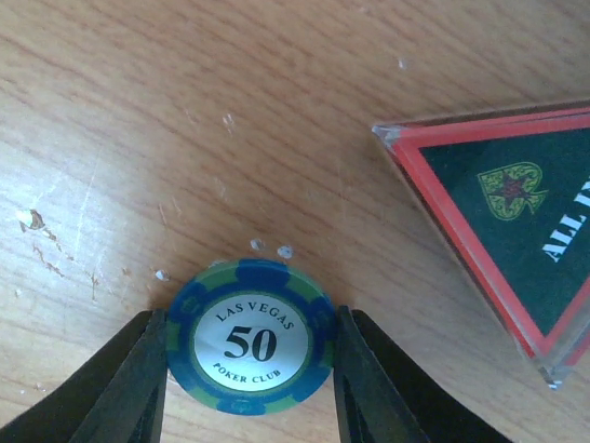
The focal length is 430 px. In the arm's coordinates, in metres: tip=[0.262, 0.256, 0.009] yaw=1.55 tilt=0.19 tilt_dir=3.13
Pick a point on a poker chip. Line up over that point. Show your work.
Poker chip: pixel (252, 323)
Spot straight below the gripper: (249, 333)
Gap right in the image ≈ 0.001 m
Gap up in the image ≈ 0.008 m
Image right, in the arm's axes = (cos(yaw), sin(yaw)) = (cos(1.55), sin(1.55)) = (0.021, 1.000)
Image up, in the arm's axes = (-sin(yaw), cos(yaw)) = (-1.000, 0.021)
Move = gap right × image right + gap up × image up = 0.001 × (0.021, 1.000) + 0.008 × (-1.000, 0.021) = (-0.008, 0.001) m
Goal = tip + move = (0.262, 0.256) + (-0.008, 0.001) = (0.254, 0.257) m
Distance to move = √((-0.008)² + 0.001²) = 0.008 m
Lined up before the move (within 0.02 m)? 0.008 < 0.02, so yes
